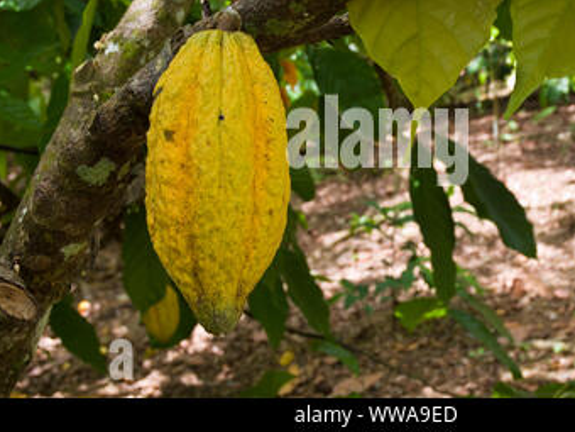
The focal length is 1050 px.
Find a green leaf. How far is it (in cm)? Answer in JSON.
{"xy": [435, 224], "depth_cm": 117.8}
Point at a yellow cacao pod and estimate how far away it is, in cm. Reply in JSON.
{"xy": [217, 173], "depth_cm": 62.9}
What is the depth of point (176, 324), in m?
1.481
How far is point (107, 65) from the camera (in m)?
0.837
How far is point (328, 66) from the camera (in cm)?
117.1
